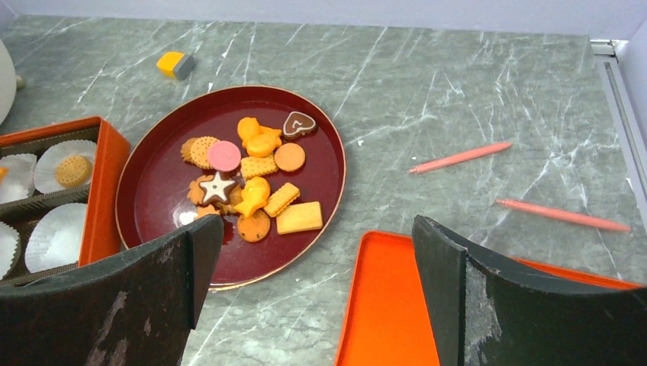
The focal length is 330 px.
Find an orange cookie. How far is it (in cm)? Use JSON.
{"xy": [252, 225], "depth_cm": 40.5}
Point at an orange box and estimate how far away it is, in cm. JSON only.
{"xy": [101, 240], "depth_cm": 38.7}
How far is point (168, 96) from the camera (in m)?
0.54
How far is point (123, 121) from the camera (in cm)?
52.4
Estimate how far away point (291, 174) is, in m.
0.45
